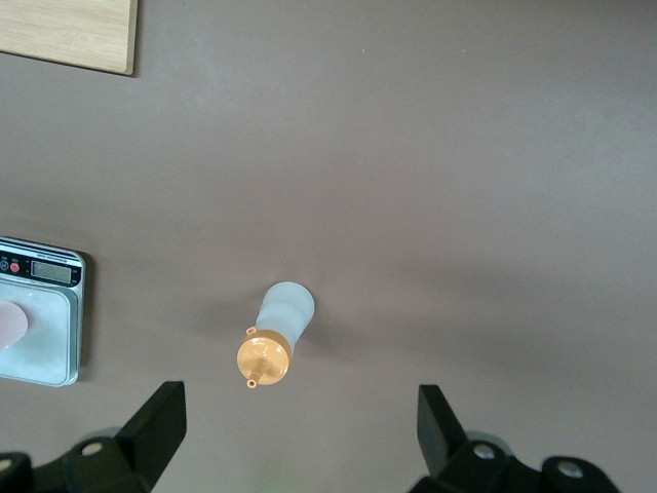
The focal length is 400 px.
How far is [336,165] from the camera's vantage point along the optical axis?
1.661 feet

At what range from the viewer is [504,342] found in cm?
54.8

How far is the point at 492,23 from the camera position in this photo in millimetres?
461

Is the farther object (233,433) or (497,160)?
(233,433)

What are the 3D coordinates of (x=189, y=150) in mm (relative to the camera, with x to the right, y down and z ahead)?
(-183, -126, 511)

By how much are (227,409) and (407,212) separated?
392 millimetres

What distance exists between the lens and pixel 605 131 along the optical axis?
1.578 ft

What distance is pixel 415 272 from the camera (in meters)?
0.532

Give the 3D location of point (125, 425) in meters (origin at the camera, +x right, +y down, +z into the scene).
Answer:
(-0.062, 0.053, 0.118)

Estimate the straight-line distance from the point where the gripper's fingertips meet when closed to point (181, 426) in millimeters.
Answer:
49

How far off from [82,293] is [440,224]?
19.43 inches

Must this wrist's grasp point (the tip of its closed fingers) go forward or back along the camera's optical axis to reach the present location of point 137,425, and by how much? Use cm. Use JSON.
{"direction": "back", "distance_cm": 4.6}

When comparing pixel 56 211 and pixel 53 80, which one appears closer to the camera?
pixel 53 80

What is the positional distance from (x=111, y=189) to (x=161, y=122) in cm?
11.5

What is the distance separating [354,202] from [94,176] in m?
0.347

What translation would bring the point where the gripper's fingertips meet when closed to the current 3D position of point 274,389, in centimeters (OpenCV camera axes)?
(-7.2, 14.8, 41.9)

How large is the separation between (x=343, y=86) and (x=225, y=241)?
0.824 ft

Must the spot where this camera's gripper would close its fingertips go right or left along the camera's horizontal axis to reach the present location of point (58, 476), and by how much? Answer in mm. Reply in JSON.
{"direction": "left", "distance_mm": 58}

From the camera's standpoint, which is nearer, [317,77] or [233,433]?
[317,77]

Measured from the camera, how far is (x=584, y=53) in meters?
0.463

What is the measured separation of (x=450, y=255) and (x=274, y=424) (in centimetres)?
36.0

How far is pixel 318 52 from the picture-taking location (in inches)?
18.79

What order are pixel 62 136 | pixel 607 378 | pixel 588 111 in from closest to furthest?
pixel 588 111
pixel 62 136
pixel 607 378

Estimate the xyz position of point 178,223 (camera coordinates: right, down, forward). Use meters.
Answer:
(-0.206, -0.033, 0.533)

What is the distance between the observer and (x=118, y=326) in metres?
0.571

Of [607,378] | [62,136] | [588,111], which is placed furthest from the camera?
[607,378]

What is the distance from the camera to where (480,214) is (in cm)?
51.1
